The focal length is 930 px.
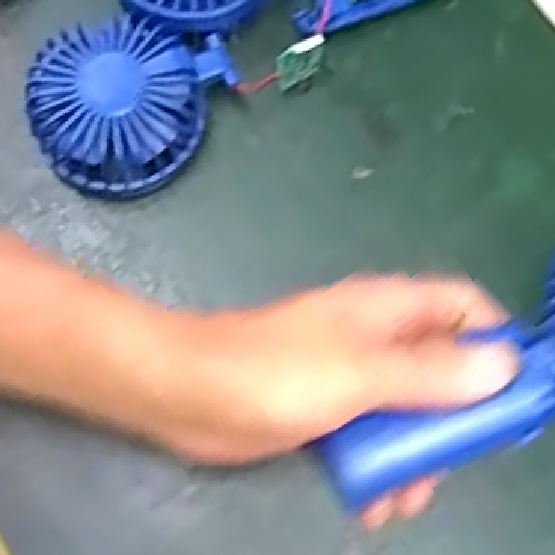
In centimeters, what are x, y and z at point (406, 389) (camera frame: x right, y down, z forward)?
(4.7, 4.1, 33.9)

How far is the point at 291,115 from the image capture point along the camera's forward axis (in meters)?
0.48

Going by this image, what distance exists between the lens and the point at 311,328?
34.0cm

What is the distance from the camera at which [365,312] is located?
34.7 cm

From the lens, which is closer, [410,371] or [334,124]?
[410,371]

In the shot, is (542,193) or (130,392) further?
(542,193)

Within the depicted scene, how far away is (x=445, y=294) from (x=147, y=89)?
177 mm

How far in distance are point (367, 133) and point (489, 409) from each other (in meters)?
0.19

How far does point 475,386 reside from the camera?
0.34 m

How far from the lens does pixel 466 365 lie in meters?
0.34

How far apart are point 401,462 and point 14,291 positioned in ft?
0.52

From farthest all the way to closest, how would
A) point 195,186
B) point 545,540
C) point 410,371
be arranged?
point 195,186, point 545,540, point 410,371

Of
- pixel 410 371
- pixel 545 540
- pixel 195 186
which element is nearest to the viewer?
pixel 410 371

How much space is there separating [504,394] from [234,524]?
15.8 cm

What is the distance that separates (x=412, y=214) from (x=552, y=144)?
0.09 metres

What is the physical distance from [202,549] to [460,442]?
0.15m

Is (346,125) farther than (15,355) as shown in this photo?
Yes

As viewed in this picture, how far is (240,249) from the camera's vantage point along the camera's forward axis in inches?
18.55

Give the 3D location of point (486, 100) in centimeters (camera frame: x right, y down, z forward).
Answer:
(11.2, -9.5, 50.0)

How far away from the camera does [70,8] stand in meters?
0.50

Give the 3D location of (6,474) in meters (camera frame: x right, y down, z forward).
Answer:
(-0.126, 0.092, 0.433)

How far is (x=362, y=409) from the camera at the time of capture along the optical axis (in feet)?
1.12

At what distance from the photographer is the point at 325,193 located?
47.9cm
